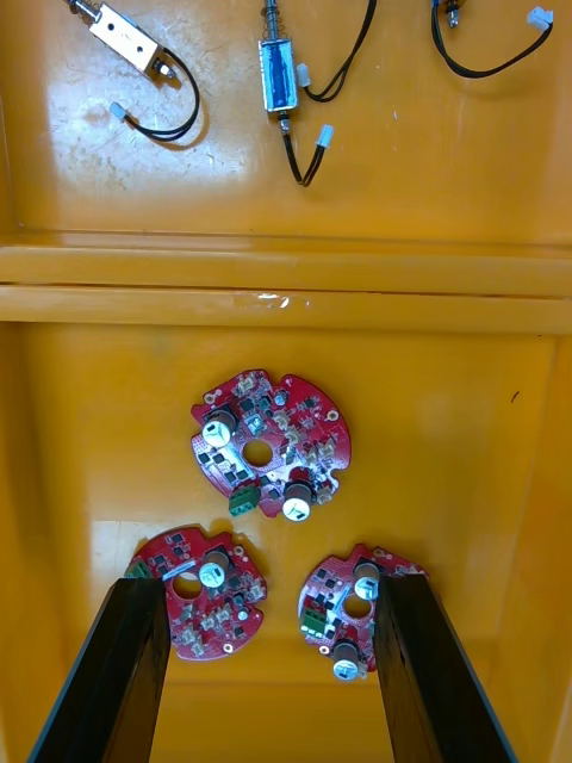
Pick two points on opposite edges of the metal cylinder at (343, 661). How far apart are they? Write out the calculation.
Physical size: about 1.6 cm
Edges: (334, 661), (359, 661)
Size in pixels = 359 - 334 = 25 px
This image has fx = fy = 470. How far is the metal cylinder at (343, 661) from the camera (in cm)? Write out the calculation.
Depth = focal length * physical size / size in pixels = 470 * 1.6 / 25 = 30.1 cm
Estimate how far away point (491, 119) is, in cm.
22.9
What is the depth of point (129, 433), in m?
0.28
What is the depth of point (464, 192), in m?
0.24
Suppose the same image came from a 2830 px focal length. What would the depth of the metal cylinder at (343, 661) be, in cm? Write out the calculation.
Depth = focal length * physical size / size in pixels = 2830 * 1.6 / 25 = 181.1 cm
